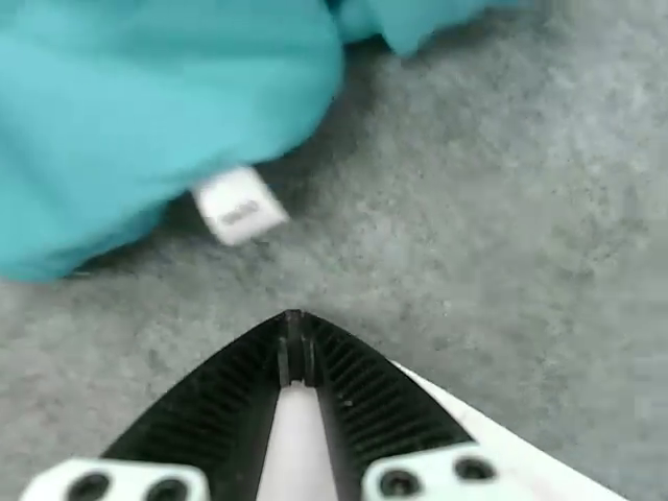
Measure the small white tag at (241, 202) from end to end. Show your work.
True size ≈ 1.4 cm
Edge pixels: (205, 221), (268, 189)
Apparent size = √((268 - 205)² + (221 - 189)²) = 71 px
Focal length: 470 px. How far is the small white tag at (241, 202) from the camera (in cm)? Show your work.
Depth = focal length · true size / apparent size = 470 · 1.4 / 71 = 9.3 cm
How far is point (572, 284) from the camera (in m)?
0.133
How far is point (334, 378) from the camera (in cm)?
10.2
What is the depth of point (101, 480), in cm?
7.3
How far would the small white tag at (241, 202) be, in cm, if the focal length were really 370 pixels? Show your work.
Depth = focal length · true size / apparent size = 370 · 1.4 / 71 = 7.3 cm
